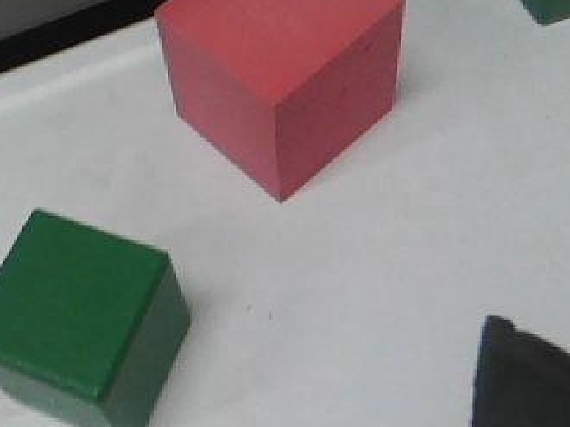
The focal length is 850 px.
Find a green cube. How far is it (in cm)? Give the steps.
Position in the image: (78, 324)
Edges: (41, 410), (118, 235)
Span in the image = sqrt((118 - 41)^2 + (410 - 235)^2) = 191 px
Real span ≈ 6.0 cm
Depth = focal length * real span / span in the image = 850 * 6.0 / 191 = 26.7 cm
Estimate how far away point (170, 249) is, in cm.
30.8
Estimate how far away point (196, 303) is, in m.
0.296
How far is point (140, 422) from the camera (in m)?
0.270
